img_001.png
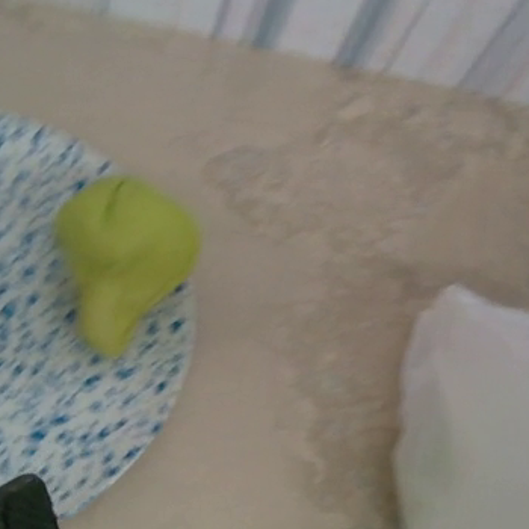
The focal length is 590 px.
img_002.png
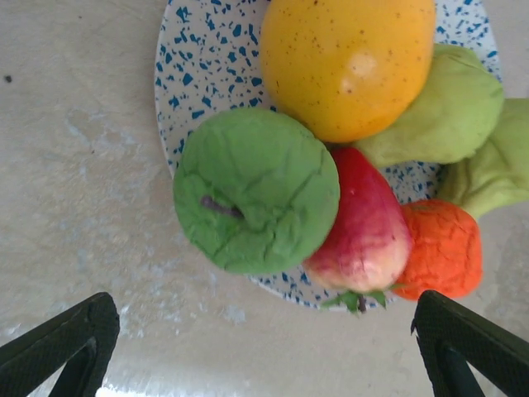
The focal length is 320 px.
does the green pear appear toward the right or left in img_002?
right

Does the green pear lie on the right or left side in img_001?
left

